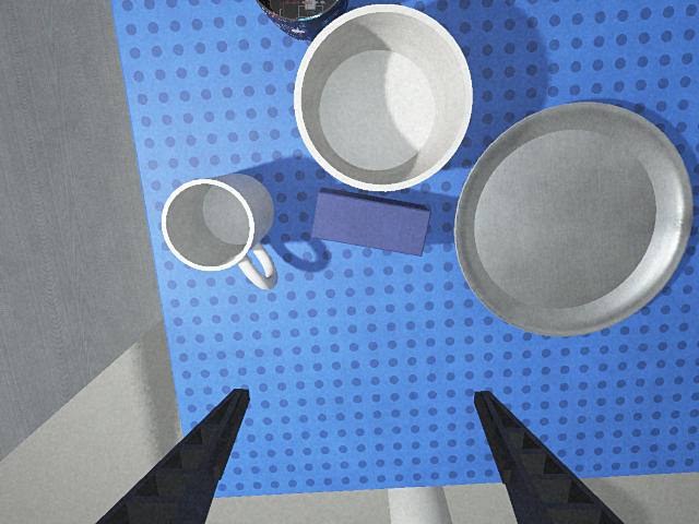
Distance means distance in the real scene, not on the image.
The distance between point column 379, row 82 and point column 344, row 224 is 128 mm.
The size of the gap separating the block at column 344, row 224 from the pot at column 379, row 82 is 13 mm.
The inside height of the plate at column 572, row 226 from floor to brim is 17 mm.
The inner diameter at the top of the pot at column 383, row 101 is 114 mm.
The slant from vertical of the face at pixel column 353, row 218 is 90°.
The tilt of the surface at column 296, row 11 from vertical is 90°.
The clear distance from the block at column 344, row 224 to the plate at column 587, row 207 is 26 mm.
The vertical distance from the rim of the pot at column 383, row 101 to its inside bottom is 88 mm.
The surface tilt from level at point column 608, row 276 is 0°.
